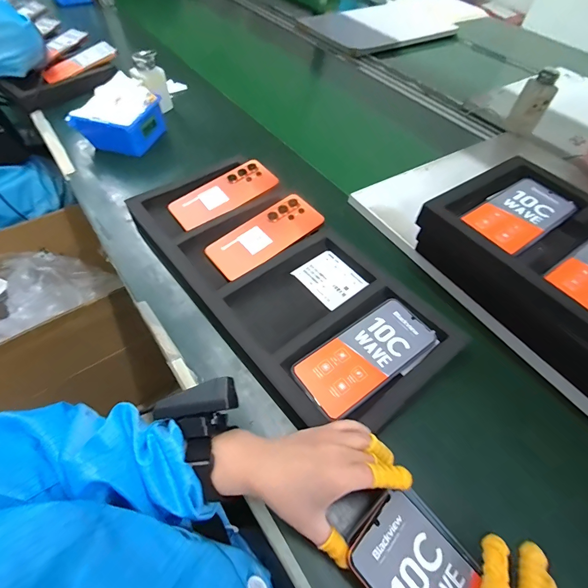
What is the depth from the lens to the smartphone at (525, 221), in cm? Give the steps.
Edge pixels: (461, 219), (575, 207)
Physical size across the line of sight ≈ 14.9 cm
Size in the image = sqrt((575 - 461)^2 + (219 - 207)^2) = 115 px
Focal length ≈ 340 px
Depth = focal length * physical size / size in the image = 340 * 14.9 / 115 = 44.1 cm
